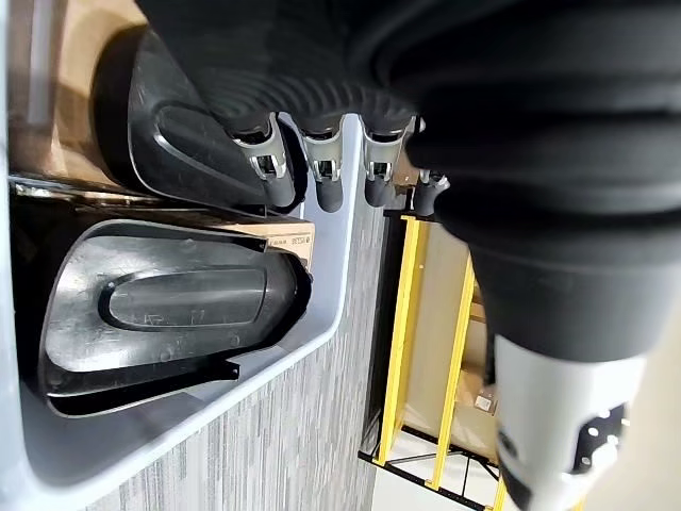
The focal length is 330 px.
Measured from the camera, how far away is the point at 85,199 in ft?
0.756

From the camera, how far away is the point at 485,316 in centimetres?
7.1

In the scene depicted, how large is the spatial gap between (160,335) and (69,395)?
0.219 ft

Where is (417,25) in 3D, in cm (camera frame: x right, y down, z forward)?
(1.0, -3.7, 5.0)

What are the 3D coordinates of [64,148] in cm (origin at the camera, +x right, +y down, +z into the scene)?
(-18.4, -8.2, 21.7)

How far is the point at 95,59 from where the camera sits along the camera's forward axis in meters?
0.222

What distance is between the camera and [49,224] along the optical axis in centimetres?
18.8

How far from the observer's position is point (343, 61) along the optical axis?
0.219ft

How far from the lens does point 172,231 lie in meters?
0.253

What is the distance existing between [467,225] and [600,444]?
0.159 ft

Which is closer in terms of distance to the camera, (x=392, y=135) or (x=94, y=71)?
(x=392, y=135)

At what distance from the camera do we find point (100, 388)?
0.236 meters

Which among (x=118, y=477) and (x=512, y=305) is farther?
(x=118, y=477)

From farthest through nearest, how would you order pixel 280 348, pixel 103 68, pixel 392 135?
pixel 280 348
pixel 103 68
pixel 392 135

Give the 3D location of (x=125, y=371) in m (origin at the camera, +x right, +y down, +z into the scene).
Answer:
(-0.166, 0.072, 0.250)

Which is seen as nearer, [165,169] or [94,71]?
[94,71]

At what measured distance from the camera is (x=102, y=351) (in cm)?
23.4

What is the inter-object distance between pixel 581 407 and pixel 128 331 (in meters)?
0.277

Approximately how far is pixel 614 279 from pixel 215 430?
1065 millimetres

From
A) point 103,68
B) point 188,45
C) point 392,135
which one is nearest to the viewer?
point 188,45

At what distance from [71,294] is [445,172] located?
9.61 inches

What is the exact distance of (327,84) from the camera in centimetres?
7.7

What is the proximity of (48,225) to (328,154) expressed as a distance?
16.6 cm
